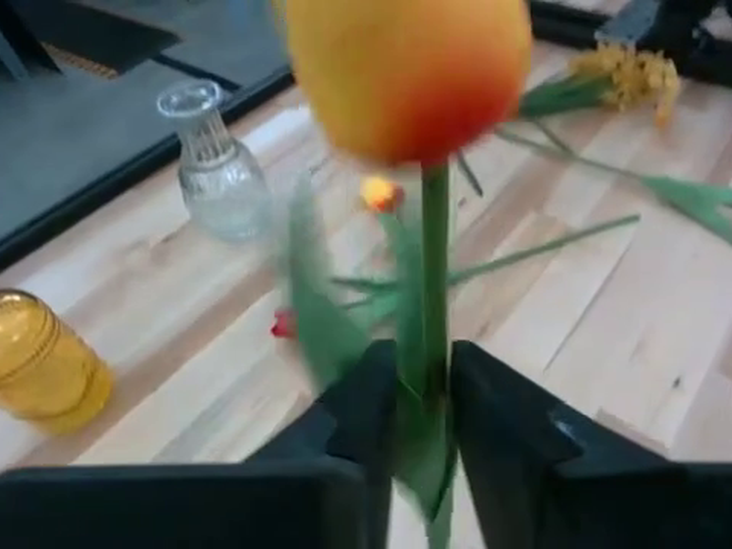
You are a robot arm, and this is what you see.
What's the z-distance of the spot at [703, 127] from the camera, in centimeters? around 50.5 centimeters
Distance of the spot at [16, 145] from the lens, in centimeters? around 220.0 centimeters
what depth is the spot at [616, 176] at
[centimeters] around 47.2 centimeters
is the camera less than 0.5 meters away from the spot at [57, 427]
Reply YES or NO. YES
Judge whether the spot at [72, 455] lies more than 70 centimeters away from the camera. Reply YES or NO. NO
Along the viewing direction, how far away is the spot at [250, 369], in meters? around 0.380 meters
